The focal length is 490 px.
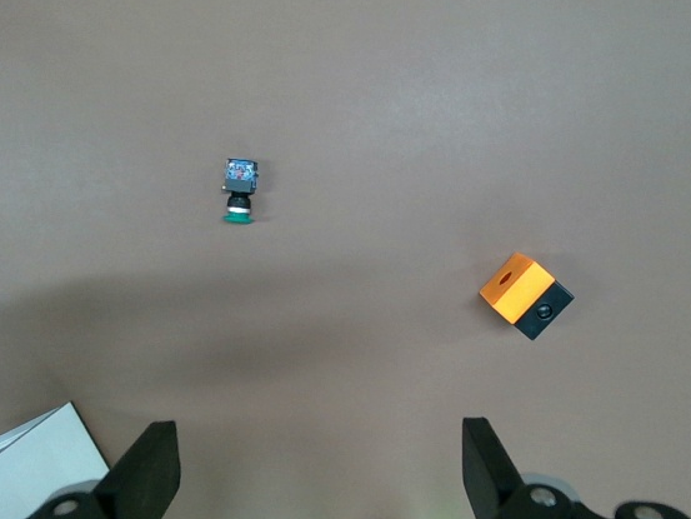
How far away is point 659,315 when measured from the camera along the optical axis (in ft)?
2.07

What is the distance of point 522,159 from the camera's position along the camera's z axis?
1.986 ft

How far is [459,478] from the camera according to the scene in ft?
2.26

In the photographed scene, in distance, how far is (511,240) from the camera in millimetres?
624

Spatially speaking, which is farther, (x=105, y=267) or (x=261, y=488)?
(x=261, y=488)

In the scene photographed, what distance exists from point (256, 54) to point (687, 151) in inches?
21.82

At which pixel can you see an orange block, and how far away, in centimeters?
[525,297], 55.7 centimeters

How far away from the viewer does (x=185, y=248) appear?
0.65m

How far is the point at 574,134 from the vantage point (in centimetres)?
59.7

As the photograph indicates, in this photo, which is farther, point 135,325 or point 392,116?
point 135,325

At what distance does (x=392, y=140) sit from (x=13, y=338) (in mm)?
589

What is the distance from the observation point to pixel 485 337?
64.8 centimetres

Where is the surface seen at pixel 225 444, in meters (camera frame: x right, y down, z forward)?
(-0.170, 0.263, 0.692)

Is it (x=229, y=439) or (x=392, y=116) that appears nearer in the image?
(x=392, y=116)

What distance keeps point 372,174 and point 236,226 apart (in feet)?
0.63

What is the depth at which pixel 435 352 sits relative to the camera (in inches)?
25.81

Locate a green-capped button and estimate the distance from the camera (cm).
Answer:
(241, 191), 60.5 cm

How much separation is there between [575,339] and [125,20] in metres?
0.71

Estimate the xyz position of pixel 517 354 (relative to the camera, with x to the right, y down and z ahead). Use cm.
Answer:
(23.3, 12.8, 65.1)
